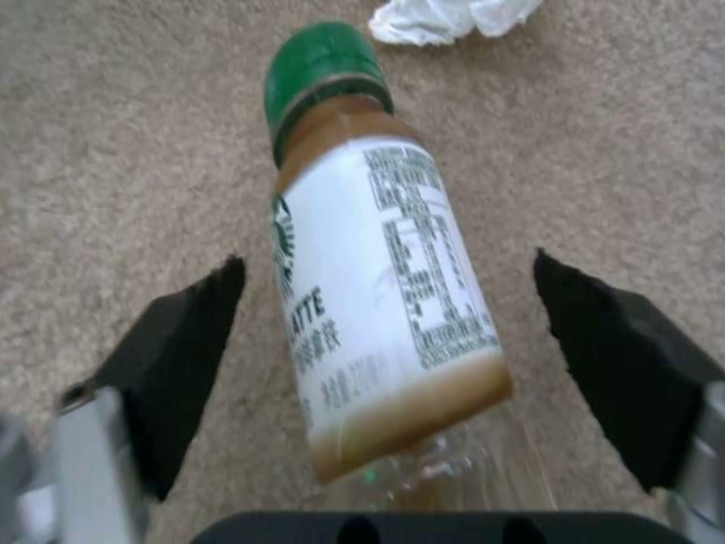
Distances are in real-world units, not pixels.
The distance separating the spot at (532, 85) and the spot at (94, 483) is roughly 16.5 cm.
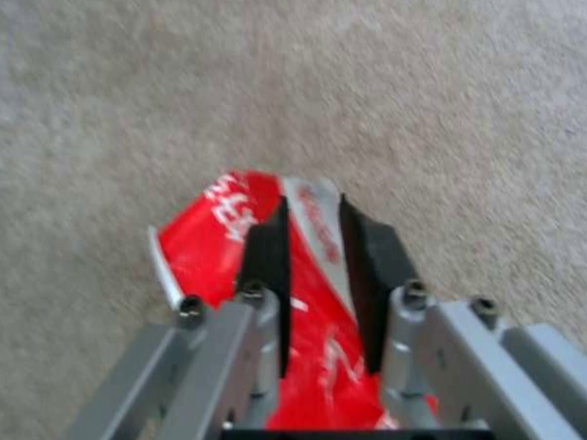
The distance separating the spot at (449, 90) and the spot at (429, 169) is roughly 8.5 cm.
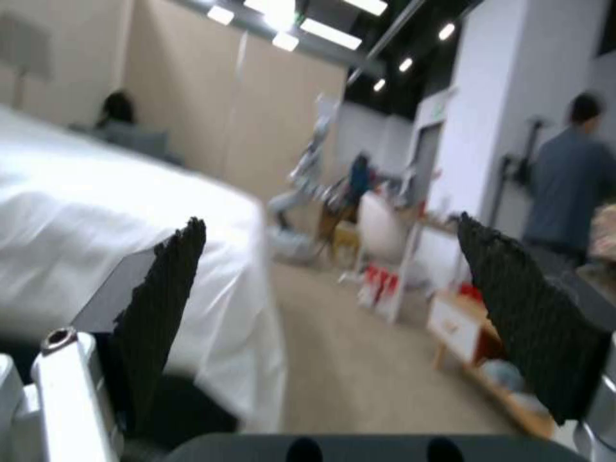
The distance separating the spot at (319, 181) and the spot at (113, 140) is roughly 227.0 cm.
